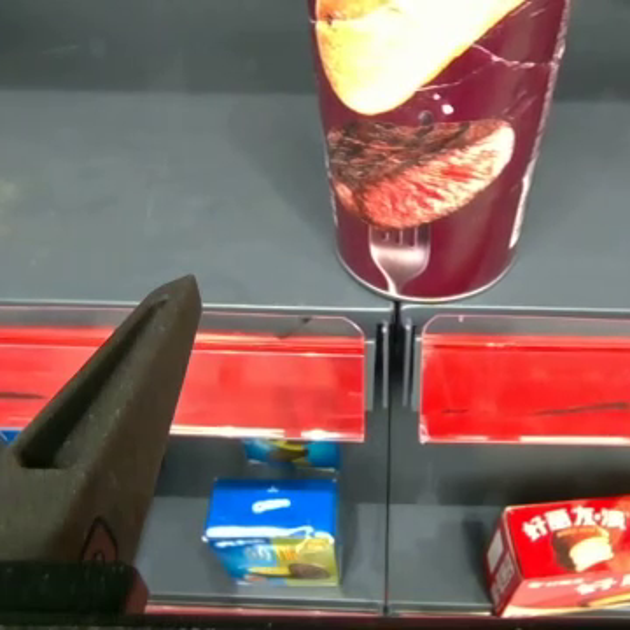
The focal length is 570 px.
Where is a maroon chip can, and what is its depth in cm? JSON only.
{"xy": [438, 69], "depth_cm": 13.4}
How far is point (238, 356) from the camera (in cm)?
19.3
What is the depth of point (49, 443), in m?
0.08
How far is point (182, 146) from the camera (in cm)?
25.2
